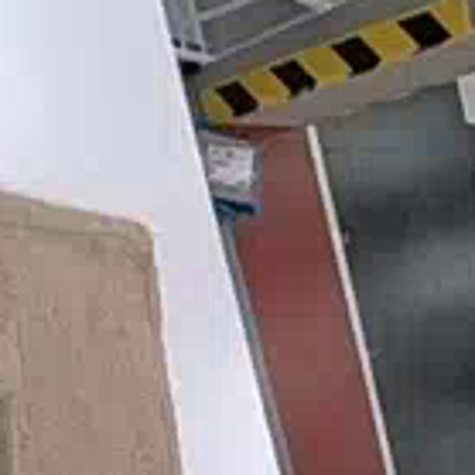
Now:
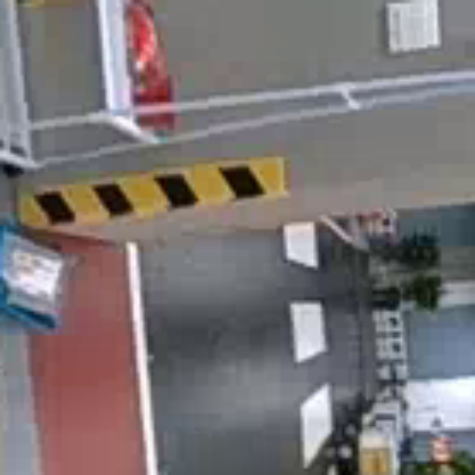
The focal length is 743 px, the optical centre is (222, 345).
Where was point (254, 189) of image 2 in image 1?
[439, 35]
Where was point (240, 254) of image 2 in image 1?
[418, 124]
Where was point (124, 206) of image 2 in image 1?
[306, 81]
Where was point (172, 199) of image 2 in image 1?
[353, 65]
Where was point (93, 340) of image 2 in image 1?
[289, 227]
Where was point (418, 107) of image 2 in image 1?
out of view
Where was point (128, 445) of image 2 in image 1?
[336, 328]
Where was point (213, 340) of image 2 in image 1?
[402, 217]
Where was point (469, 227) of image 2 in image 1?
out of view
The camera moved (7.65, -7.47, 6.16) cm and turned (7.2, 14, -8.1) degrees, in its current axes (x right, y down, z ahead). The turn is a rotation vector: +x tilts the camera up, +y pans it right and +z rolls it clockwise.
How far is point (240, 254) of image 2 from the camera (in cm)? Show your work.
Match in image 1: (418, 124)
Lens distortion: small
Corrected for the turn = (418, 124) rotated by (-7.2, -14, 8.1) degrees = (251, 244)
Shift in x = 251 - 240 = 11 px
Pixels from centre = 251 - 222 = 29 px
Depth = (focal length · move right - pixels from centre · move ahead) / shift = (743 · 7.65 - 29 · 6.16) / 11 = (5683.95 - 178.64) / 11 = 5505.31 / 11 = 500.5 cm
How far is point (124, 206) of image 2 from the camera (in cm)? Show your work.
Match in image 1: (306, 81)
Lens distortion: small
Corrected for the turn = (306, 81) rotated by (-7.2, -14, 8.1) degrees = (153, 184)
Shift in x = 153 - 124 = 29 px
Pixels from centre = 153 - 222 = -69 px
Depth = (focal length · move right - pixels from centre · move ahead) / shift = (743 · 7.65 - (-69) · 6.16) / 29 = (5683.95 - (-425.04)) / 29 = 6108.99 / 29 = 210.7 cm
